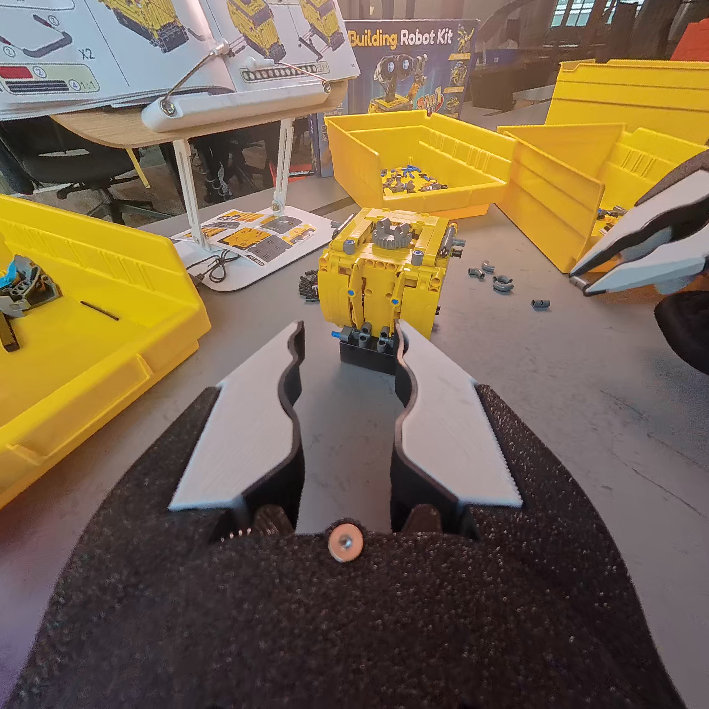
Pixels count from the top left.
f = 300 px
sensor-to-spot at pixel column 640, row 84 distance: 0.515 m
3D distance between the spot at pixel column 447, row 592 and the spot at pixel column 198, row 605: 0.038 m
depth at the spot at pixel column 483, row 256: 0.400 m
